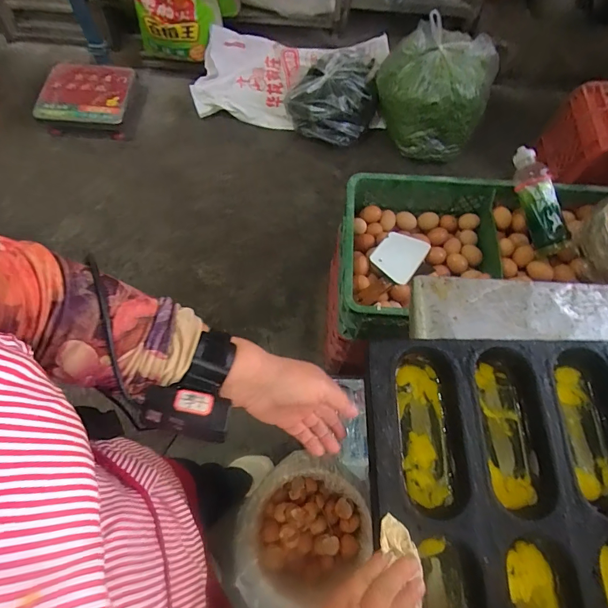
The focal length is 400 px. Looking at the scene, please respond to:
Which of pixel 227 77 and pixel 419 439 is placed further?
pixel 227 77

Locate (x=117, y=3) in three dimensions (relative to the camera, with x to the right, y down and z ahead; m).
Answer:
(-0.667, -1.075, 1.426)

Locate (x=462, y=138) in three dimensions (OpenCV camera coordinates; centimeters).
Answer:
(62.7, -65.3, 157.6)

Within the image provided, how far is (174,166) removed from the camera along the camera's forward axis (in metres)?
1.573

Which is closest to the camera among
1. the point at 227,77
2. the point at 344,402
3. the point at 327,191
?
the point at 344,402

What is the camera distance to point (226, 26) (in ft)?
5.235

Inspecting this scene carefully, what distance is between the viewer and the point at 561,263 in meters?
0.865

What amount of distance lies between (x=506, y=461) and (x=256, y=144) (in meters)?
1.457

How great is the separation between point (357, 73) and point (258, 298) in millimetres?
997

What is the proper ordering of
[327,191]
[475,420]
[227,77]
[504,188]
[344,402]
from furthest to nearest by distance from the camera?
[227,77]
[327,191]
[504,188]
[475,420]
[344,402]

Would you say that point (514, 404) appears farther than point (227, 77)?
No

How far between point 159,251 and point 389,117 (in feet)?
3.396

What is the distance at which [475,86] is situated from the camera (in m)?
1.474

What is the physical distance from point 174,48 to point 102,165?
54.6 cm

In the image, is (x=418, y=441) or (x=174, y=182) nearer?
(x=418, y=441)

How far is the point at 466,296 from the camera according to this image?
565 mm

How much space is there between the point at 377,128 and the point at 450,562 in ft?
5.378

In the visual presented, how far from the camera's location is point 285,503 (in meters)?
0.927

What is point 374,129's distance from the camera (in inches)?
66.46

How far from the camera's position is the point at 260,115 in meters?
1.660

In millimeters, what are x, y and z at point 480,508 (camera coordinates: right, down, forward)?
(185, 215, 418)

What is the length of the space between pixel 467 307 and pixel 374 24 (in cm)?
183.6

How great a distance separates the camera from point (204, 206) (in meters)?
1.499
